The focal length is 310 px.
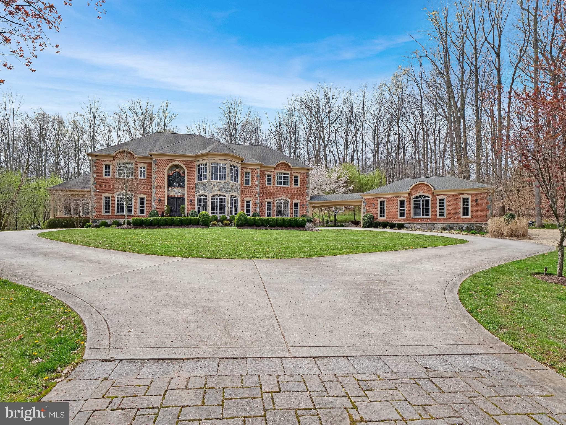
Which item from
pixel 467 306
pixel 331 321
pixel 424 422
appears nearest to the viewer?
pixel 424 422

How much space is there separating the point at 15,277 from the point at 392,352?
7.48 m

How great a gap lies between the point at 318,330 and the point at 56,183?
38.1 metres

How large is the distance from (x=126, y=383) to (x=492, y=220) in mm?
23541

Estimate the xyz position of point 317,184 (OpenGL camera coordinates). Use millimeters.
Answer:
(4309, 3576, -38938)

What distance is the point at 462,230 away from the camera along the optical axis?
25.7 m

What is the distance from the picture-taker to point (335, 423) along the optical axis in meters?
2.25

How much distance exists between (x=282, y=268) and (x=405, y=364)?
475 cm

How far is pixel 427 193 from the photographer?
1094 inches

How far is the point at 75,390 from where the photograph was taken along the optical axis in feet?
8.57

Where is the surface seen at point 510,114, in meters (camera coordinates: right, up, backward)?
(10.31, 4.44, -13.95)

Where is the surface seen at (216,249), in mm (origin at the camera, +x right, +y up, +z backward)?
(-2296, -1269, -10609)

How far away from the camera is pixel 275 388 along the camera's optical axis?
268cm

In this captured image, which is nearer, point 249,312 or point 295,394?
point 295,394

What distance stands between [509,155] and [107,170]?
29.8 m

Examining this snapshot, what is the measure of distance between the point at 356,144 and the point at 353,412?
47638 millimetres

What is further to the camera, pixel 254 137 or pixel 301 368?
pixel 254 137

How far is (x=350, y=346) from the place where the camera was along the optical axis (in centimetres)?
362

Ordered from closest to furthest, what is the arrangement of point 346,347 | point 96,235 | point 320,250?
1. point 346,347
2. point 320,250
3. point 96,235

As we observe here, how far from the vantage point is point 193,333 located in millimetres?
3840

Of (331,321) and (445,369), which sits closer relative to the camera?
(445,369)

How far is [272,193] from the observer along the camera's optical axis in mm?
31922

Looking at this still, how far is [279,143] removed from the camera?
48.8m
